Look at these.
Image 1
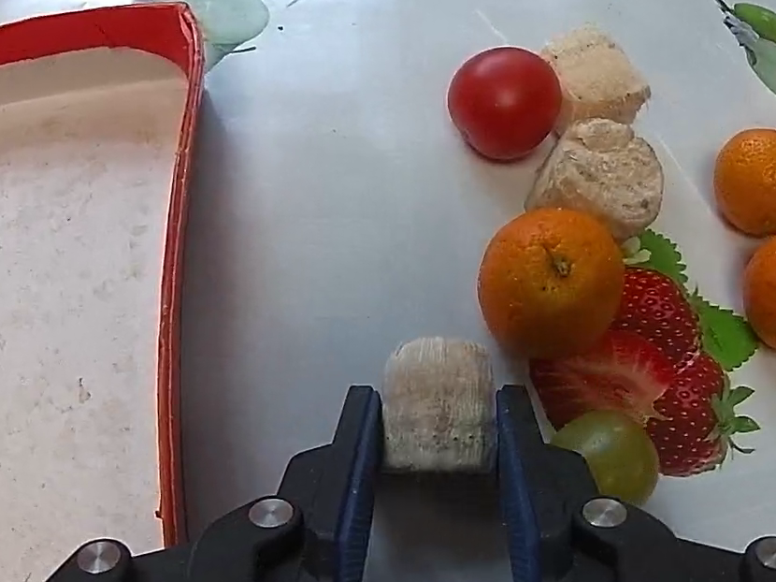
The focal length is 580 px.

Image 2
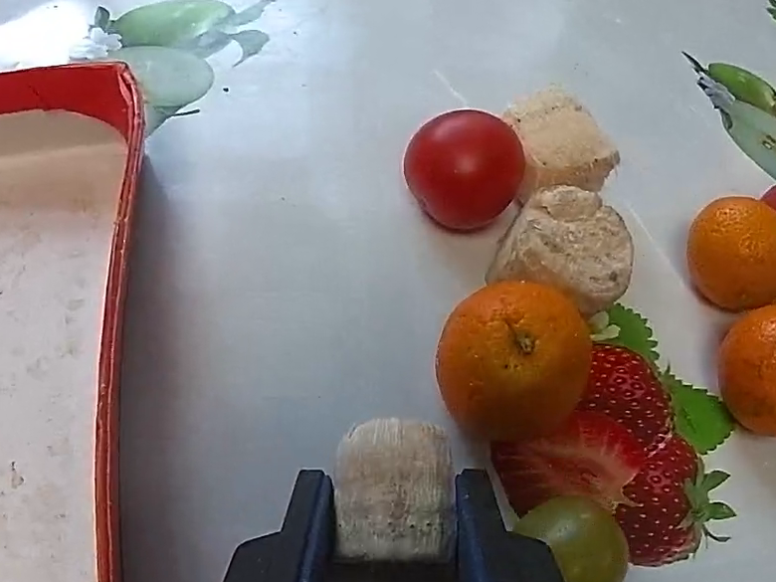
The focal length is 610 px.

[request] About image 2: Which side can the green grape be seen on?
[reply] right
